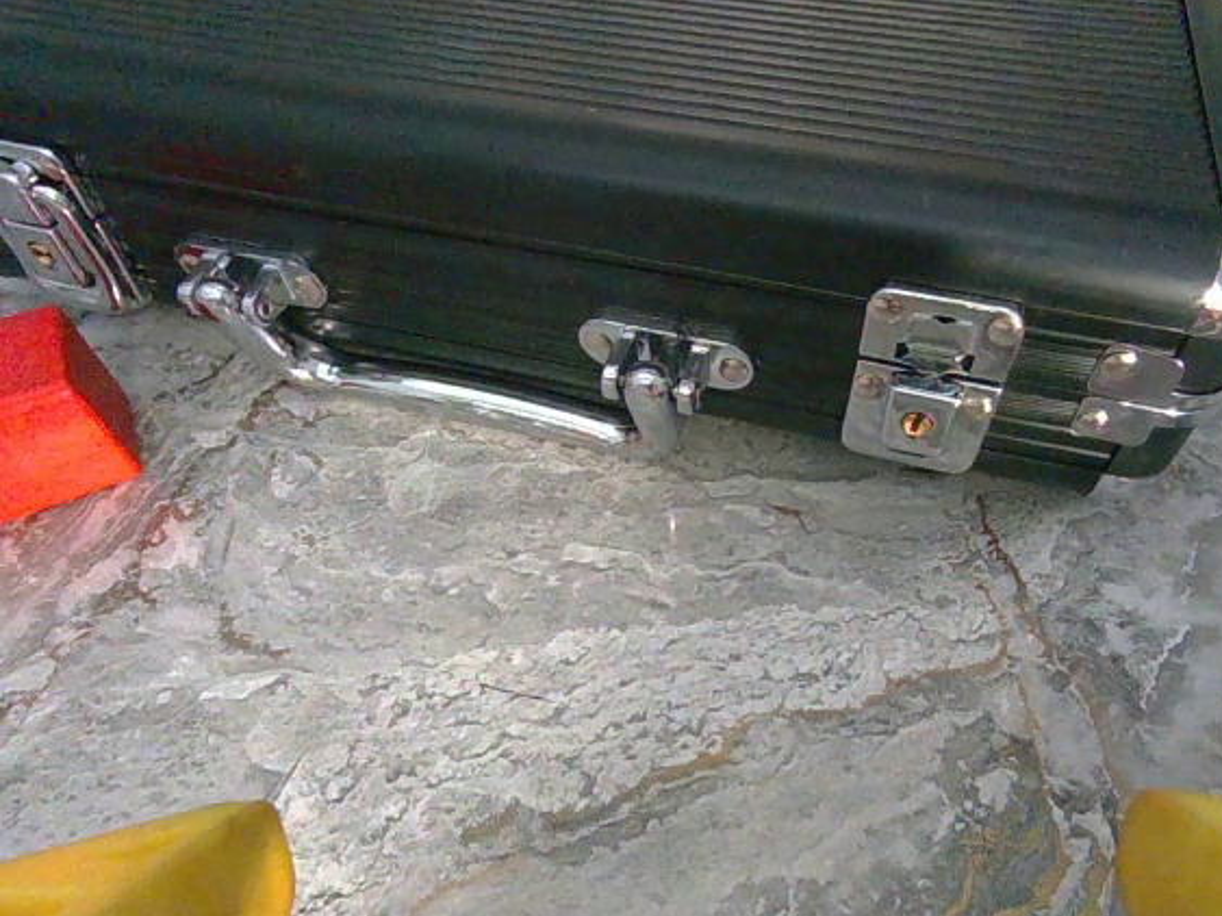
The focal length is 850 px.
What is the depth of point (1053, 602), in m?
0.175
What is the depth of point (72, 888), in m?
0.071
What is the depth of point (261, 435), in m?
0.200
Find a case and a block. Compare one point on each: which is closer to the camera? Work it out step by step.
Case: pixel (652, 148), depth ≈ 14.6 cm
Block: pixel (55, 409), depth ≈ 17.1 cm
Comparison: 14.6 < 17.1
Answer: case
